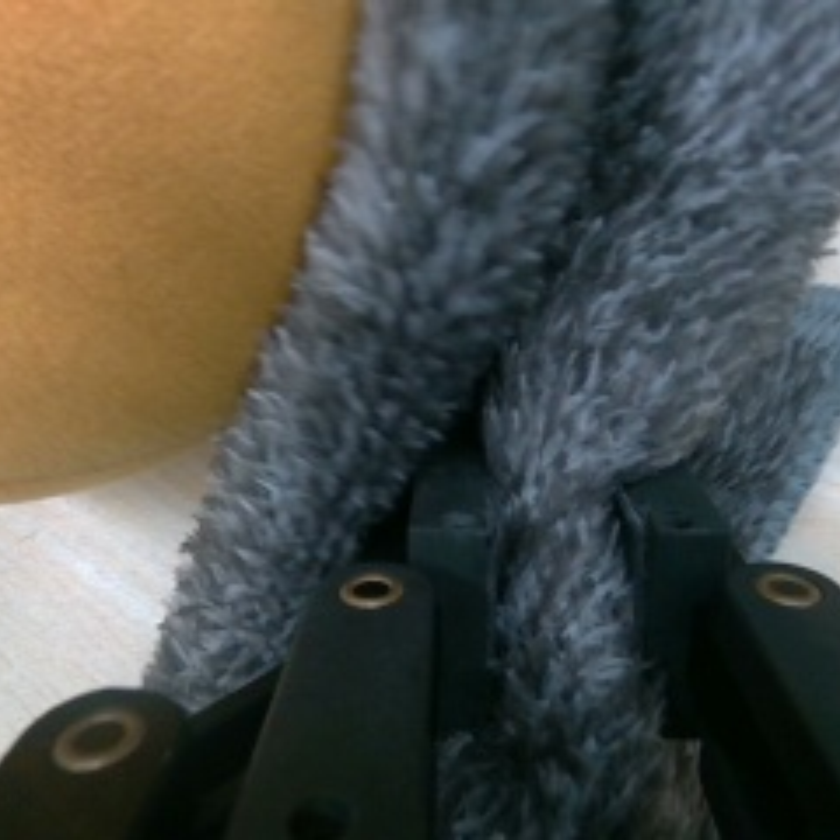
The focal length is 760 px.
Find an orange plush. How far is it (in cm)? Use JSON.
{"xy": [33, 166], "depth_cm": 7.5}
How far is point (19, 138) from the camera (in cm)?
7.3
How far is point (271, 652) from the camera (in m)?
0.10
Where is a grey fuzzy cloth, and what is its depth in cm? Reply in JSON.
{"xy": [593, 183], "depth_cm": 8.0}
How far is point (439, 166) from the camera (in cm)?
8.4
